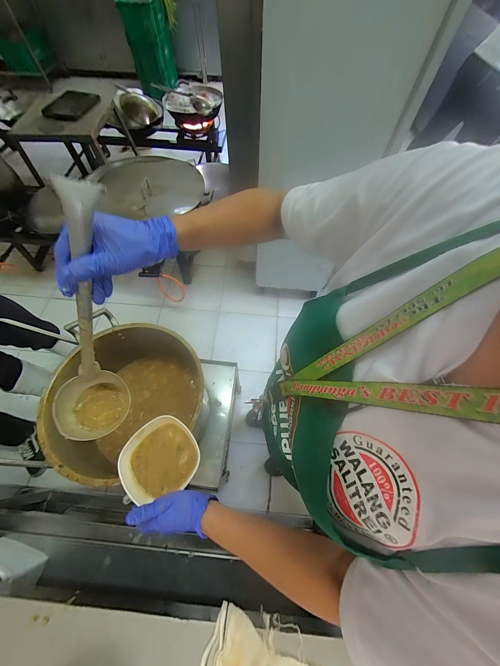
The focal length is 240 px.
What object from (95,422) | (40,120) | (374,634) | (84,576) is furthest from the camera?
(40,120)

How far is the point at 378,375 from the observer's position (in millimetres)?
199

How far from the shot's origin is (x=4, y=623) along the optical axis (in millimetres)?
359

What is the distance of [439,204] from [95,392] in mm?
581

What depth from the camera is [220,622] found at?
0.34 m

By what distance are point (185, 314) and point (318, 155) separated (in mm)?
1118

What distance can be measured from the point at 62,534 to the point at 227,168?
8.318ft

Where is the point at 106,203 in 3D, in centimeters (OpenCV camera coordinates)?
(-76.8, -69.5, 129.6)

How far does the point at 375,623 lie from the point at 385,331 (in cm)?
25.3

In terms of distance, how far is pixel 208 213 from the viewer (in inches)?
12.61

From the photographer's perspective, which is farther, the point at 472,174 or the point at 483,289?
the point at 472,174

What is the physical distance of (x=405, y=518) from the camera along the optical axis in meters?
0.16

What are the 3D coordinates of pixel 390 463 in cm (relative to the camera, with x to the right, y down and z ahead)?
(10.9, 10.1, 18.4)

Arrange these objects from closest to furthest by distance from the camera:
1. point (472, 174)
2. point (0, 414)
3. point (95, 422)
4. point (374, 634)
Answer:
1. point (472, 174)
2. point (374, 634)
3. point (95, 422)
4. point (0, 414)

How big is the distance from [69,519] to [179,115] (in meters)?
2.48

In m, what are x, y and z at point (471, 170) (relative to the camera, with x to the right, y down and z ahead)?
(0.160, -0.117, 0.173)

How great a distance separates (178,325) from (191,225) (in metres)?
1.30

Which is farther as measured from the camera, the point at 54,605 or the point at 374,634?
the point at 54,605

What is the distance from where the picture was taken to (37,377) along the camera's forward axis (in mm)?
1137

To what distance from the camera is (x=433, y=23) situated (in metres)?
0.54

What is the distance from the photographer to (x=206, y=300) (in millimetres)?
1699

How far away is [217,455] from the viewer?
867 millimetres

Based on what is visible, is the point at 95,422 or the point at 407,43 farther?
the point at 407,43
